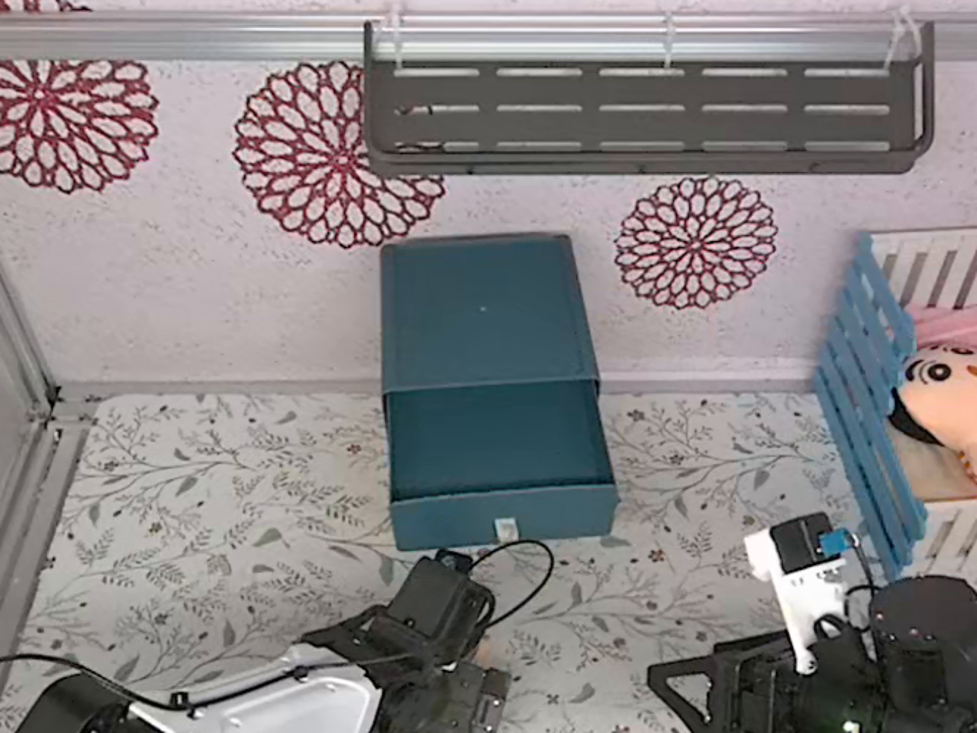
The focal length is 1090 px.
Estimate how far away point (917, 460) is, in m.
1.097
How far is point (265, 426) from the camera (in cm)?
120.8
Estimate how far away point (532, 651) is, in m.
1.026
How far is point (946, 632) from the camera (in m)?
0.548
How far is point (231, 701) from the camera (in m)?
0.573
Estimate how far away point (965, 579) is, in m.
0.575
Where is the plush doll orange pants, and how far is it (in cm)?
(955, 400), 104.9 cm
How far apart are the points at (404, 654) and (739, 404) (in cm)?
62.4
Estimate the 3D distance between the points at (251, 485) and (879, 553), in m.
0.650
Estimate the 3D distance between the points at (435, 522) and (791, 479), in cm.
45.8
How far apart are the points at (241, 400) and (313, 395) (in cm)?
8.1
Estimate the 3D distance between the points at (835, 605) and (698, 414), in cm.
58.8
